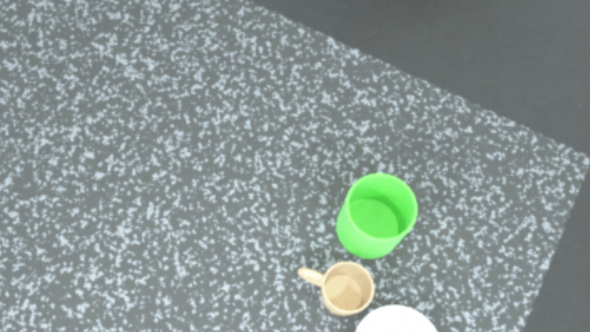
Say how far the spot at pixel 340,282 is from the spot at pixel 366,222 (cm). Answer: approx. 10.3 cm
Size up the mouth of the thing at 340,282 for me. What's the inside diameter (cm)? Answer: approx. 6.7 cm
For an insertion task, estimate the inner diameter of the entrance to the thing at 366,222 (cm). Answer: approx. 9.1 cm
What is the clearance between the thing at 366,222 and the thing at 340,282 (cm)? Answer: approx. 2.7 cm
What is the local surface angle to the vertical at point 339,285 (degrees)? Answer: approx. 89 degrees
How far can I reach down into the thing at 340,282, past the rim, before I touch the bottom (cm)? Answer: approx. 5.7 cm
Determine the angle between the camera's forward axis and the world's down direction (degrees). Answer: approx. 21 degrees
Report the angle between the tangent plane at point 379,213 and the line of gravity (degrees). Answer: approx. 90 degrees
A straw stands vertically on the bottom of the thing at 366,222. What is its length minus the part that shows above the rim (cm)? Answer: approx. 10.4 cm
